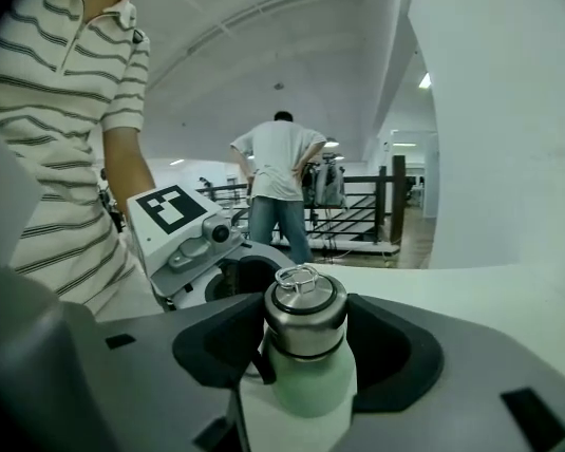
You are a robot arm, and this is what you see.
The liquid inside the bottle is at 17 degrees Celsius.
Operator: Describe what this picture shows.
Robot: A gripper is holding a pale green bottle over a white surface, while one person stands close by with another gripper and a second person stands in the background facing away.
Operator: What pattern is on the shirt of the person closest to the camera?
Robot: Dark horizontal stripes
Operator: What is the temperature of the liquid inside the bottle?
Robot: The liquid inside the bottle is at 17 degrees Celsius.
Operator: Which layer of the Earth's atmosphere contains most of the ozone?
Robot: The stratosphere
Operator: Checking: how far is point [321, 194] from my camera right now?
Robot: 142.5 cm
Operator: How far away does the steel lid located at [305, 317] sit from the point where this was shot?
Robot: 7.4 cm
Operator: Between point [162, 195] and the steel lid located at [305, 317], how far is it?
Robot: 17.0 cm
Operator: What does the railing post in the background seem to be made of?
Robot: The railing post looks like it is made of dark wood.
